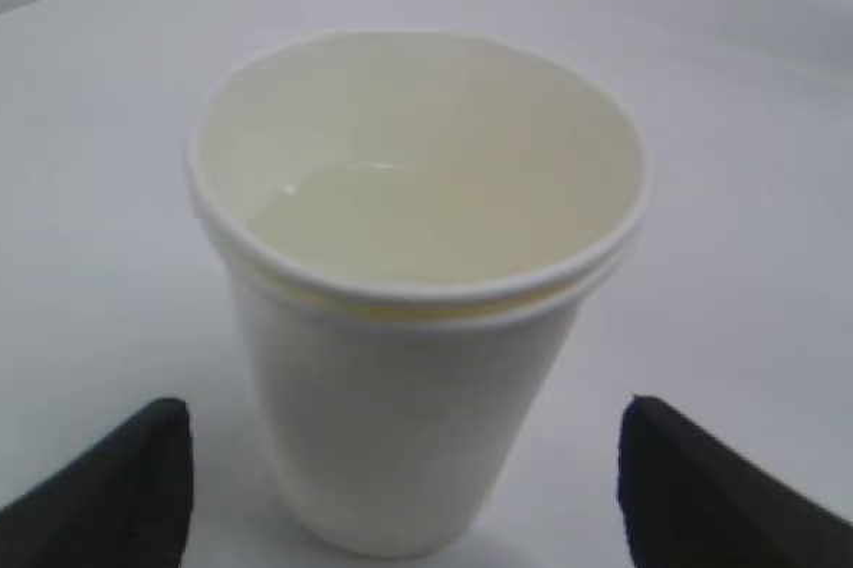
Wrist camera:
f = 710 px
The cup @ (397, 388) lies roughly 24 millimeters from the fingertips.
